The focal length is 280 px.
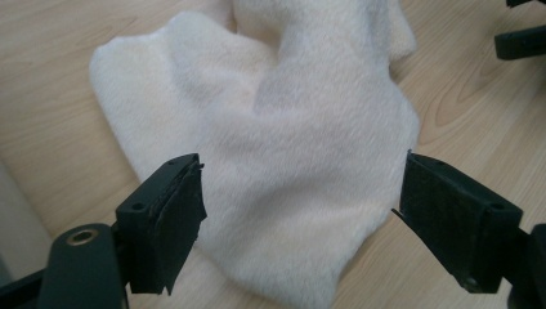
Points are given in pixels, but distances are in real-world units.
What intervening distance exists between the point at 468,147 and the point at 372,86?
11.5 centimetres

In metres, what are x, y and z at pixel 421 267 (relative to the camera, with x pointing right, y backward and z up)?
(0.097, -0.180, -0.073)

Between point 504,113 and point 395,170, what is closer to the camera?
point 395,170

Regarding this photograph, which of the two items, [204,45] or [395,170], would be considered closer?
[395,170]

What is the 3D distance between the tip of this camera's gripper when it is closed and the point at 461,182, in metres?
0.057

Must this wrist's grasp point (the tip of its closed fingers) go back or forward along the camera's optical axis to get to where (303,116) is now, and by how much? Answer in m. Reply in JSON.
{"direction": "forward", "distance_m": 0.060}

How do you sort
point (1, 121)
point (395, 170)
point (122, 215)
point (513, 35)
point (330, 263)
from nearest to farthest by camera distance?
point (122, 215) → point (330, 263) → point (395, 170) → point (1, 121) → point (513, 35)

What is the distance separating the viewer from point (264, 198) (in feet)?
0.563

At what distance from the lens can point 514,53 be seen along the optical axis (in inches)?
9.45

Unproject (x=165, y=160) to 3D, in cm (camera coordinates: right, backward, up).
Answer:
(-7.3, -18.9, -0.4)

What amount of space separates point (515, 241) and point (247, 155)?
13.4 cm

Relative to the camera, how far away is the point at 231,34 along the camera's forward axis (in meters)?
0.225

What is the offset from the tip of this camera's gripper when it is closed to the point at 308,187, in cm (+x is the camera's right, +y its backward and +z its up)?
(1.3, -6.3, -1.3)

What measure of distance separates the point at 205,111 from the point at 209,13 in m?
0.145

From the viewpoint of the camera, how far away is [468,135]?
236mm

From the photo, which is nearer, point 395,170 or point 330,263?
point 330,263

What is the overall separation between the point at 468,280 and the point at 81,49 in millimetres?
313

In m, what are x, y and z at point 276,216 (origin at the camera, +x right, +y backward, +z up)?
(0.002, -0.175, -0.039)

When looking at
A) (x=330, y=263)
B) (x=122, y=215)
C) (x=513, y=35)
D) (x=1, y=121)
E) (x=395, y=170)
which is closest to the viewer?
(x=122, y=215)

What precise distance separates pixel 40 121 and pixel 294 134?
0.197m

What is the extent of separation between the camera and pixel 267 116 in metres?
0.179

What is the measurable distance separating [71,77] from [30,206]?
0.373 feet

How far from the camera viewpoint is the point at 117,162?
20.0cm

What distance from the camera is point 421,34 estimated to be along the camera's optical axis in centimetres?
29.7

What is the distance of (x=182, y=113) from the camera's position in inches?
7.93

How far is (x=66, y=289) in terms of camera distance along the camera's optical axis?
0.048 m

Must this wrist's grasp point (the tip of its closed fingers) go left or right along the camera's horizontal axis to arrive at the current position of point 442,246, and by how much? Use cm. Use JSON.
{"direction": "right", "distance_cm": 3.8}
